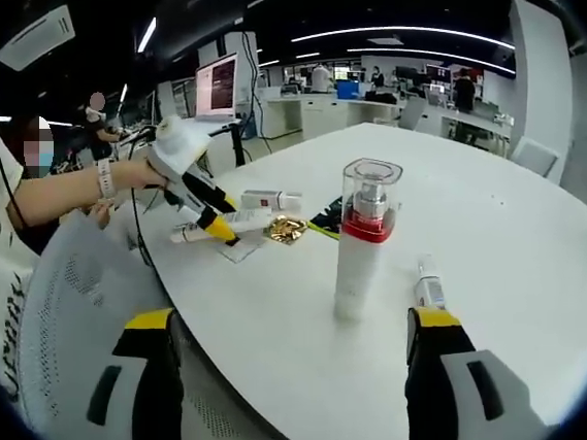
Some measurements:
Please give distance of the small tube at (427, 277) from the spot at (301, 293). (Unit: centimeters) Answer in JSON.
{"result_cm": 15.5}
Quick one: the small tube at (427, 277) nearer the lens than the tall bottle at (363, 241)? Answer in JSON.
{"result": false}
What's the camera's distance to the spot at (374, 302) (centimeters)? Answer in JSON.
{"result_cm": 23.3}
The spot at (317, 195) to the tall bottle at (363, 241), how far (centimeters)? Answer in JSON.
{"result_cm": 30.9}
